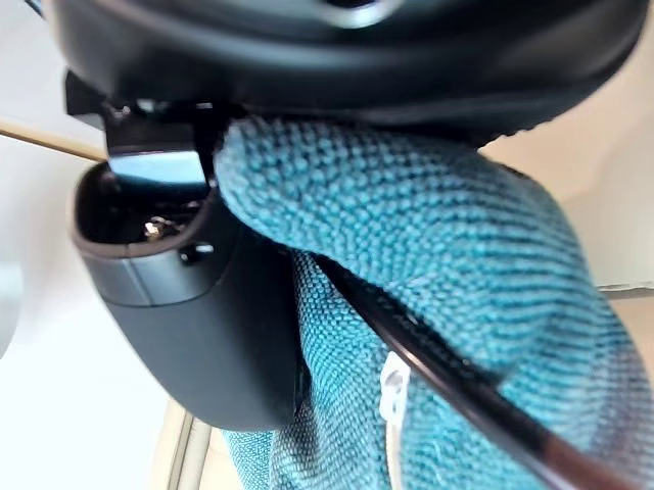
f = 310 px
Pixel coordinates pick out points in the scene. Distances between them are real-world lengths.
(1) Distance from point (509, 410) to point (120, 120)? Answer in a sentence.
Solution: It comes to 3.2 in.
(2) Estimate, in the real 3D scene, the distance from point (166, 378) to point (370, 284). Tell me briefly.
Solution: 2.0 in
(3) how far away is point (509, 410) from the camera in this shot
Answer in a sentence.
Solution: I'd estimate 2.0 in.
